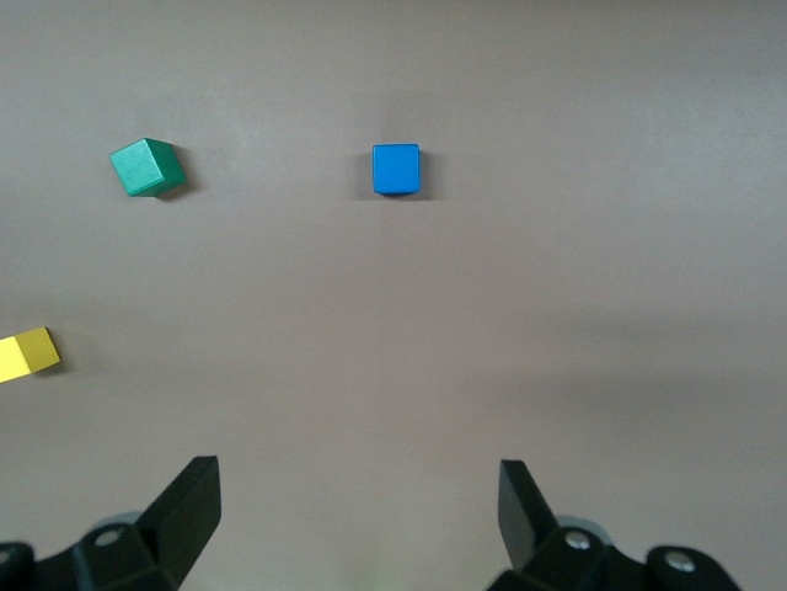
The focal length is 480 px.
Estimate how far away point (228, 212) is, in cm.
57.5
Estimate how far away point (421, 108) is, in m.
0.537
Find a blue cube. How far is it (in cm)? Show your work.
Pixel: (397, 168)
Edges: (396, 144), (396, 195)
Span in pixels = 195 - 144 = 51 px
True span ~ 5.2 cm
Depth = focal length * true span / span in pixels = 480 * 5.2 / 51 = 48.9 cm
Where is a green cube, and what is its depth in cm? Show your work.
Pixel: (148, 168)
Edges: (121, 181), (176, 155)
Span in pixels = sqrt((176 - 121)**2 + (181 - 155)**2) = 61 px
True span ~ 6.6 cm
Depth = focal length * true span / span in pixels = 480 * 6.6 / 61 = 51.9 cm
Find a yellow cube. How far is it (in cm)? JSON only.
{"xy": [28, 355], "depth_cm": 58.8}
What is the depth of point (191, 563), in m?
0.127
